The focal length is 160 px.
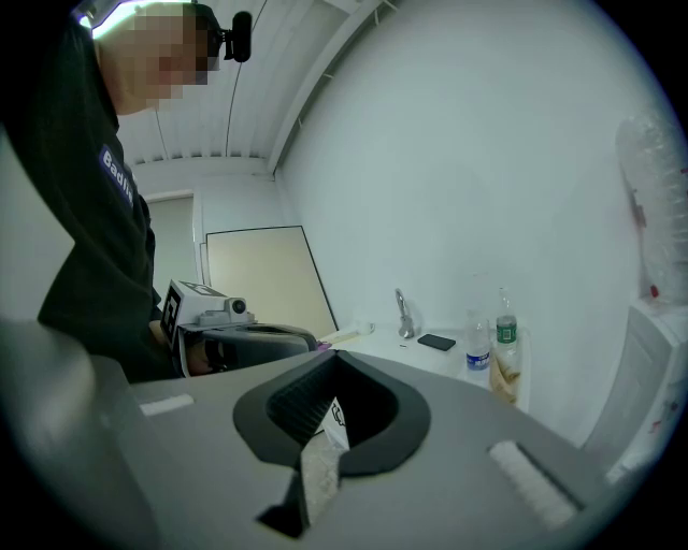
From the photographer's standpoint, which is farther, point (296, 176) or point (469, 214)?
point (296, 176)

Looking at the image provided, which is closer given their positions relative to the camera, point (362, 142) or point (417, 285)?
point (417, 285)

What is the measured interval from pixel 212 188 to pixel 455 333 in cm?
245.7

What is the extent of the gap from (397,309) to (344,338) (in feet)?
1.213

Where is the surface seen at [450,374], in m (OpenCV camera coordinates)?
(0.350, 0.336, 0.413)

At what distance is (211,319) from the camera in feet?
0.465

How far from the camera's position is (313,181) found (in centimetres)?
128.1

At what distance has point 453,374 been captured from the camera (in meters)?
0.406

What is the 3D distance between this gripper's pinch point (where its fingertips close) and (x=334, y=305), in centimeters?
125.1

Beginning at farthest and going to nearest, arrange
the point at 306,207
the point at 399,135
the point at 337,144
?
the point at 306,207
the point at 337,144
the point at 399,135

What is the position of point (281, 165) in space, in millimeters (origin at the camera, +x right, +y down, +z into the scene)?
(-797, -1355, 1808)

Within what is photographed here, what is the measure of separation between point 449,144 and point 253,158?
2.179 metres

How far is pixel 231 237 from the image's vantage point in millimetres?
1193

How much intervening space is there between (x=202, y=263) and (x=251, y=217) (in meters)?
0.695

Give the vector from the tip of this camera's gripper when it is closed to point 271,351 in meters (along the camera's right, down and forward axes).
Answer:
(-0.050, 0.011, 0.008)

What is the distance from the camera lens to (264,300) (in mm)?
1183

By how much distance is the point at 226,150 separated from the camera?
4.570 ft

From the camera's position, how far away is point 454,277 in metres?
0.584

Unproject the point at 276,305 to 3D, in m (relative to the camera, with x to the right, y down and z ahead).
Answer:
(-0.522, 0.277, 1.214)

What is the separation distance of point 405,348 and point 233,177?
2.378 m

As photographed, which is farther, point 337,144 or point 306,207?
point 306,207

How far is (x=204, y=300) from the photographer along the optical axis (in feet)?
0.478

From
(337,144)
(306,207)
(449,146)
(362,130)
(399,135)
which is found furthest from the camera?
(306,207)

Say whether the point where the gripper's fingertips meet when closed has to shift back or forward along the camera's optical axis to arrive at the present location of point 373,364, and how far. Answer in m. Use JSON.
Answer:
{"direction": "back", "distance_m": 0.023}

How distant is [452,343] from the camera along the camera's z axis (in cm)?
52.8

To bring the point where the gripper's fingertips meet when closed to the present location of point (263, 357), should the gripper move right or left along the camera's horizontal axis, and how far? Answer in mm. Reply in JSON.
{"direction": "left", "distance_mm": 56}

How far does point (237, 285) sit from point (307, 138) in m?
1.438
